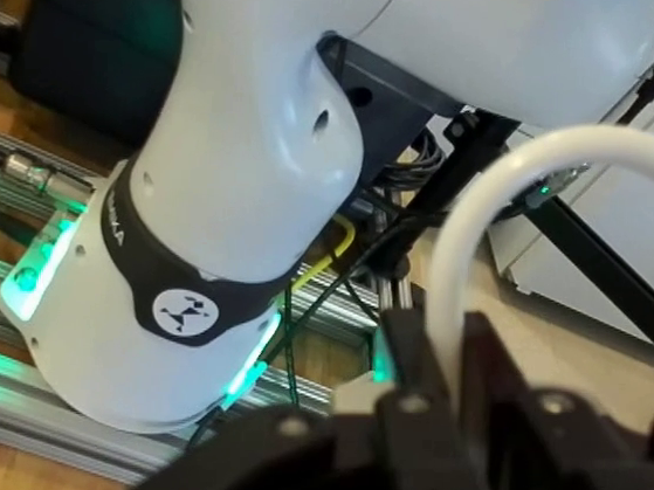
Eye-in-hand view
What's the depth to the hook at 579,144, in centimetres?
roughly 15.2 centimetres
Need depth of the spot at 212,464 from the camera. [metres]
roughly 0.110 metres
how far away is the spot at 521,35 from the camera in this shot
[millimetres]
roughly 375 millimetres
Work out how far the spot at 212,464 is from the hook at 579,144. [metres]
roughly 0.086 metres
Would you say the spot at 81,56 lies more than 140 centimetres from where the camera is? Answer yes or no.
no
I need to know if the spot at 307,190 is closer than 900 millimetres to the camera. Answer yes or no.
yes
